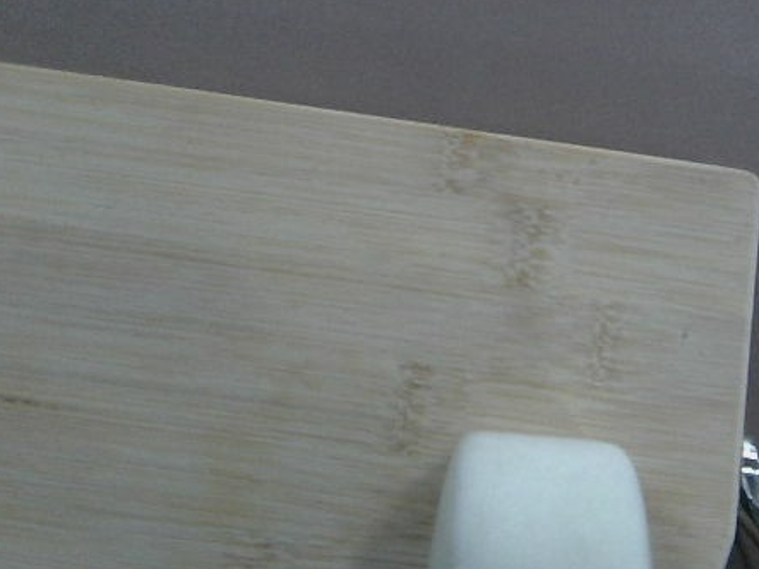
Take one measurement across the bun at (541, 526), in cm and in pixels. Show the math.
Real span ≈ 3.8 cm
Edge pixels: (436, 526), (648, 526)
Apparent span = 648 - 436 = 212 px
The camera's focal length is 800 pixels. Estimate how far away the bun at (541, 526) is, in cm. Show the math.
Depth = focal length · real span / apparent span = 800 · 3.8 / 212 = 14.3 cm
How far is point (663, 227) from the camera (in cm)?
17.9
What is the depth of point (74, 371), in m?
0.170
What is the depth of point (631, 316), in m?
0.175
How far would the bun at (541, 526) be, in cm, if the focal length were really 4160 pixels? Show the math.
Depth = focal length · real span / apparent span = 4160 · 3.8 / 212 = 74.6 cm
